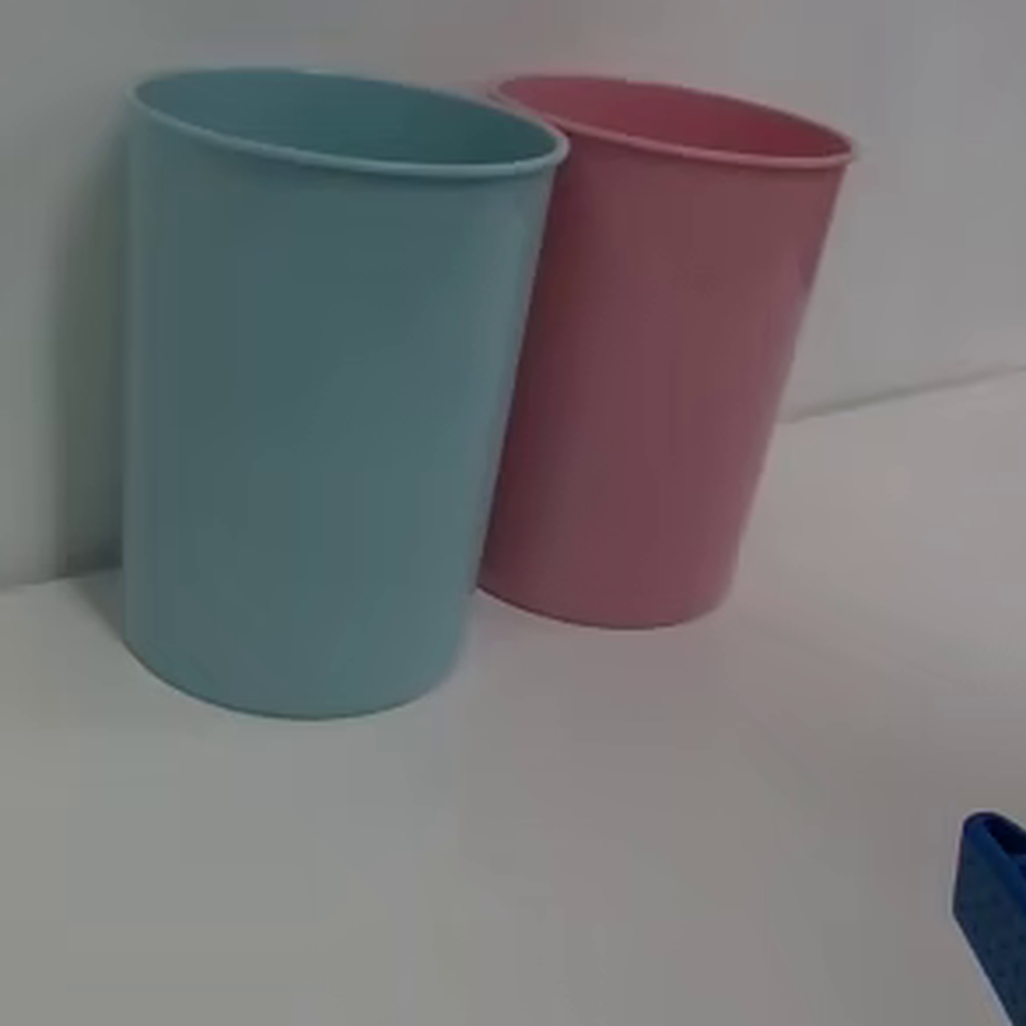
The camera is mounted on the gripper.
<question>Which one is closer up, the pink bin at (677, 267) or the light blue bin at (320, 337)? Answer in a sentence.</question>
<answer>That would be the light blue bin.</answer>
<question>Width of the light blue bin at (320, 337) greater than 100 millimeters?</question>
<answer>yes</answer>
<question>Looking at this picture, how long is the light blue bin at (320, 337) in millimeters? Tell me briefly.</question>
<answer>around 264 millimeters</answer>
